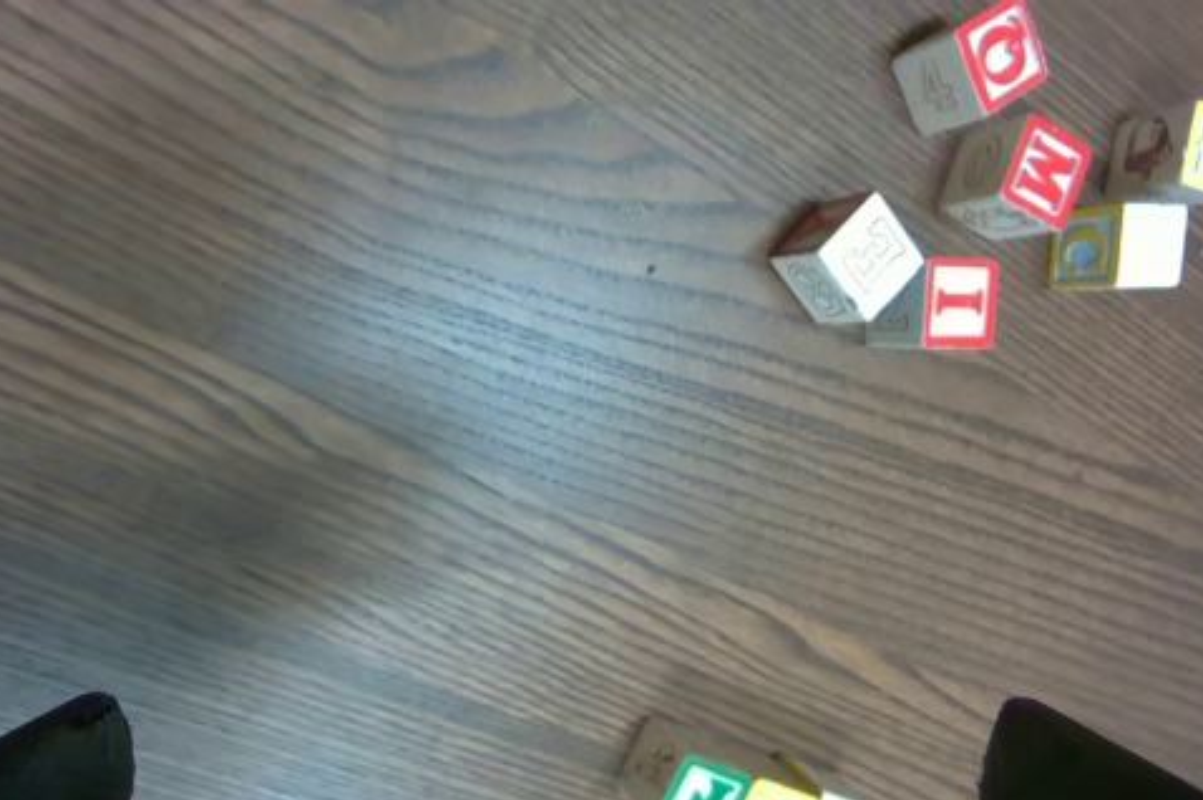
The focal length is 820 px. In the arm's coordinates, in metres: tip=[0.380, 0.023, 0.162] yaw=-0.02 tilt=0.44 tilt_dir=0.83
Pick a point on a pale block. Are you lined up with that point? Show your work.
Pale block: pixel (1179, 162)
Where the gripper would land: (379, 493)
Error right in the picture ≈ 0.284 m
Error up in the picture ≈ 0.117 m
Picture right, in the arm's axes = (cos(yaw), sin(yaw)) = (cos(-0.02), sin(-0.02)) = (1.000, -0.020)
Picture up, in the arm's axes = (-sin(yaw), cos(yaw)) = (0.020, 1.000)
Move = error right × picture right + error up × picture up = 0.284 × (1.000, -0.020) + 0.117 × (0.020, 1.000) = (0.286, 0.111) m
Target = tip + move = (0.380, 0.023) + (0.286, 0.111) = (0.666, 0.134) m
Distance to move = √(0.286² + 0.111²) = 0.307 m
Lined up (within 0.02 m)? 0.307 ≥ 0.02, so no
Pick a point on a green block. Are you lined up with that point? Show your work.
Green block: pixel (708, 788)
Where the gripper would land: (379, 493)
Error right in the picture ≈ 0.103 m
Error up in the picture ≈ -0.098 m
Picture right, in the arm's axes = (cos(yaw), sin(yaw)) = (cos(-0.02), sin(-0.02)) = (1.000, -0.020)
Picture up, in the arm's axes = (-sin(yaw), cos(yaw)) = (0.020, 1.000)
Move = error right × picture right + error up × picture up = 0.103 × (1.000, -0.020) + (-0.098) × (0.020, 1.000) = (0.101, -0.100) m
Target = tip + move = (0.380, 0.023) + (0.101, -0.100) = (0.481, -0.077) m
Distance to move = √(0.101² + (-0.100)²) = 0.142 m
Lined up (within 0.02 m)? 0.142 ≥ 0.02, so no
